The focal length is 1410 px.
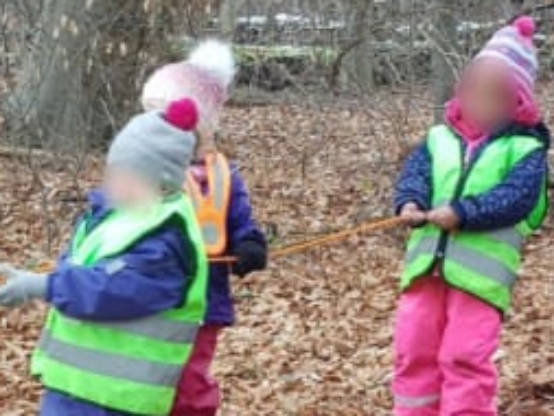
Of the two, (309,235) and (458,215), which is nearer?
(458,215)

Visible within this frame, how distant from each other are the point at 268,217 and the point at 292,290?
145 centimetres

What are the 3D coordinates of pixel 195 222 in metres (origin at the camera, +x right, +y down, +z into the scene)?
(-0.27, 0.05, 4.64)

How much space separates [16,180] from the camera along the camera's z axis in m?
10.7

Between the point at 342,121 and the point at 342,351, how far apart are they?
629 cm

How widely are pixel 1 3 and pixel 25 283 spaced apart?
6623 mm

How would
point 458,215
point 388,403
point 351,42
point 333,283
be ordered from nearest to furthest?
point 458,215, point 388,403, point 333,283, point 351,42

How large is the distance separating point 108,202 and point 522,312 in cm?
398

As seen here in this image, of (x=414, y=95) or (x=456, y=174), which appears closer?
(x=456, y=174)

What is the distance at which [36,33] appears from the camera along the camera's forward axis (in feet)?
35.1

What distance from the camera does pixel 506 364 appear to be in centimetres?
693

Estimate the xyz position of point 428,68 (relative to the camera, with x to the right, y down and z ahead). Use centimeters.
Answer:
(143, -132, 1371)

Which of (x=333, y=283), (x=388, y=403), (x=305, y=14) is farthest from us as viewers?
(x=305, y=14)

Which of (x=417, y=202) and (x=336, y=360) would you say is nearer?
(x=417, y=202)

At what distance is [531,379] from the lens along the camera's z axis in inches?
249

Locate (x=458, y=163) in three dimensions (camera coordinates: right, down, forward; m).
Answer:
(0.68, -0.17, 5.40)

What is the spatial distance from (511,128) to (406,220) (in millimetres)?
547

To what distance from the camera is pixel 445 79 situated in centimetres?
1025

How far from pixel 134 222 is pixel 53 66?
6.21 metres

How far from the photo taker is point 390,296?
28.0ft

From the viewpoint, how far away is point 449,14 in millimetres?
10413

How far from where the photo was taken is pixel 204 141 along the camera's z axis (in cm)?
504

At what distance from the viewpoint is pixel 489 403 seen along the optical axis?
5.44 metres
